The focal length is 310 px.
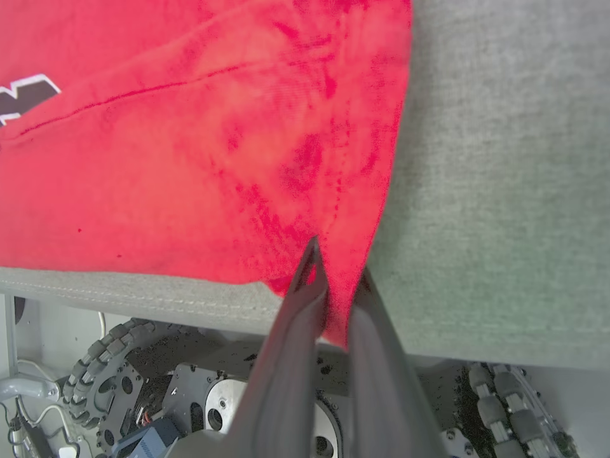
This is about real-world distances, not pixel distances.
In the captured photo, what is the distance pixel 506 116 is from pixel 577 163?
0.83 inches

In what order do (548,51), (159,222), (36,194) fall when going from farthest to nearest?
(36,194) → (159,222) → (548,51)

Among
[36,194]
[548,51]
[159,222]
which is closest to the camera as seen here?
[548,51]

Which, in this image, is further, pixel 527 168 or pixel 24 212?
pixel 24 212

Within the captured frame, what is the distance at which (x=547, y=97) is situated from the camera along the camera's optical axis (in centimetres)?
7.1

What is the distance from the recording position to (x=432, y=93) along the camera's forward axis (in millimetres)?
83

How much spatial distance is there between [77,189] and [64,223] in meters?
0.03

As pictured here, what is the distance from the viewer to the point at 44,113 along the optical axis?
0.454 ft

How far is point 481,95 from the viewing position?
78 millimetres

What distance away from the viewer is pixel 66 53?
0.13 metres

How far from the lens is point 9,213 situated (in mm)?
173

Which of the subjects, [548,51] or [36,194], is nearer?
[548,51]

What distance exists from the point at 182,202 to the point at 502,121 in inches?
4.38

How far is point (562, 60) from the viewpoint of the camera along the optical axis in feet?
0.22

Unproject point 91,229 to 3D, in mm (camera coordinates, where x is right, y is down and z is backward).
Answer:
(-99, 0, -150)

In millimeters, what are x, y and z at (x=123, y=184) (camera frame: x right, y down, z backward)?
(-74, -18, -131)

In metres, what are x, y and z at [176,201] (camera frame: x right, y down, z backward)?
(-0.049, -0.011, -0.124)

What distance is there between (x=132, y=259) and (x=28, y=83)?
0.09 meters

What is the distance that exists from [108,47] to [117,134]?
0.03 meters

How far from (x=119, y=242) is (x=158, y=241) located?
0.02 metres

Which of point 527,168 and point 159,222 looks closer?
point 527,168

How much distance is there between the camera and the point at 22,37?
0.14 meters

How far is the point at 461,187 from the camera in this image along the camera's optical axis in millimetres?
86
